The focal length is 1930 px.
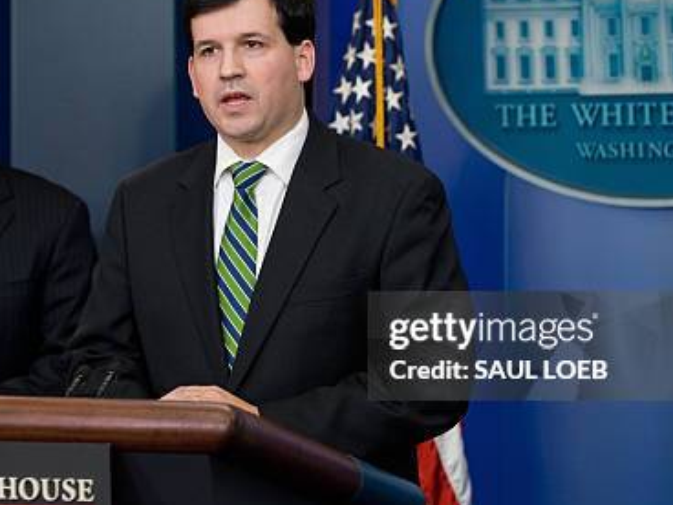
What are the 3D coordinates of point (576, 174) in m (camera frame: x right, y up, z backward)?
(0.57, 0.19, -4.62)

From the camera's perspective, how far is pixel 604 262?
4624 millimetres

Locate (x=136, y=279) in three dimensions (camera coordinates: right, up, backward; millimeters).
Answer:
(-296, -39, -2839)

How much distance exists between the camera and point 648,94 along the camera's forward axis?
4.58 metres

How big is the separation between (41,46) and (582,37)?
129cm

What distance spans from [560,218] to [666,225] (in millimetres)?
254

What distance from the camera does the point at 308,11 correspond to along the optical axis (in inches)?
115

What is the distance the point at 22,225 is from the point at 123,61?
0.65 metres

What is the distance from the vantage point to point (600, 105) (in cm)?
460

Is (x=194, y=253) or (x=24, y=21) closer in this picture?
(x=194, y=253)

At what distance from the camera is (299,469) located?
6.62ft

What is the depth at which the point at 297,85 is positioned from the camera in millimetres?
2901

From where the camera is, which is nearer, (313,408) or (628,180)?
(313,408)

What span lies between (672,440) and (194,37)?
220 cm

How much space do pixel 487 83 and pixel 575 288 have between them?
1.77 feet

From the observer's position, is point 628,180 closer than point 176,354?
No

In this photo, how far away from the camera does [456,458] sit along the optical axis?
14.6ft

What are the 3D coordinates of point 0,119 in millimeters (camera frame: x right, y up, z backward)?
(-946, 374, -5399)

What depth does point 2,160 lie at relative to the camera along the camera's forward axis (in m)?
5.50

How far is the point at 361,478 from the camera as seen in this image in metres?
2.15

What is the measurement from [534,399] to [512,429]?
0.29 ft
